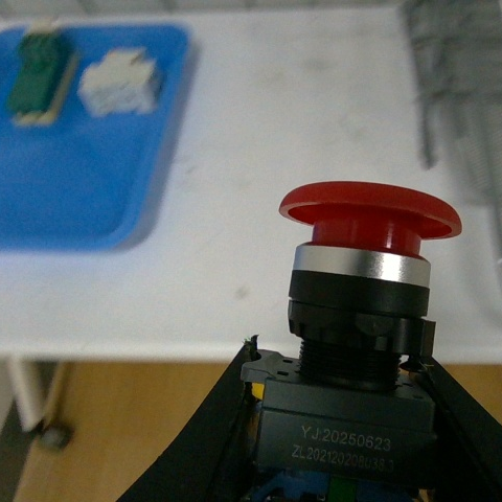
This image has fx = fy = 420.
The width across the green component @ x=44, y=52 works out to 4.7 cm.
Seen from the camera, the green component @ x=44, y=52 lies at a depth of 49.1 cm.
